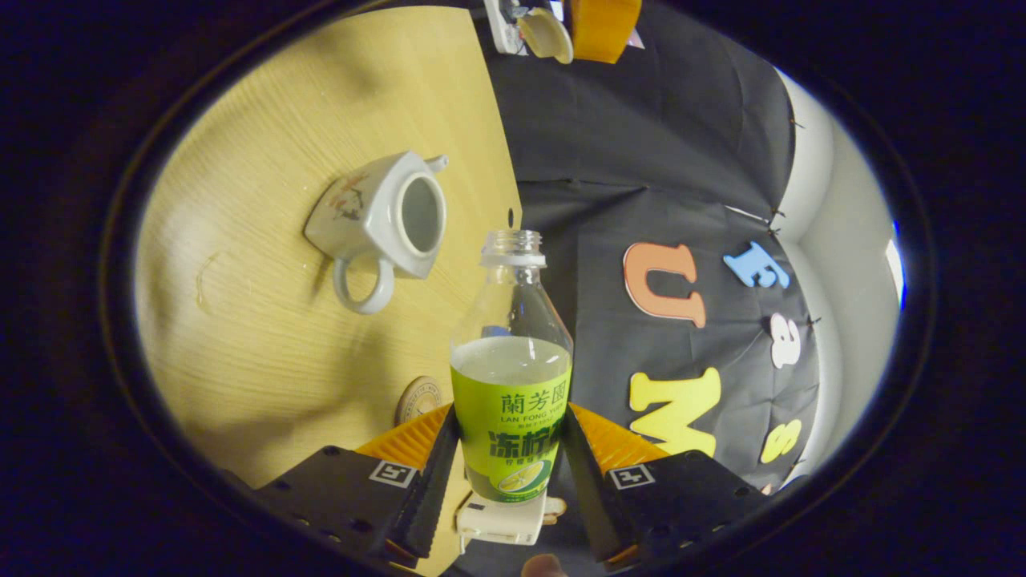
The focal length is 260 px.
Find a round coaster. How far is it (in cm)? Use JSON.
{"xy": [422, 395], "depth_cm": 27.2}
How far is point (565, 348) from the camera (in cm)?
11.2
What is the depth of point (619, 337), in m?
0.660
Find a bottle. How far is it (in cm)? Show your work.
Location: (510, 345)
Edge pixels: (450, 366), (571, 366)
Apparent size = 571 - 450 = 121 px
Real size ≈ 5.3 cm
Distance from the camera = focal length · real size / apparent size = 260 · 5.3 / 121 = 11.4 cm
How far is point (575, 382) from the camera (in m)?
0.603
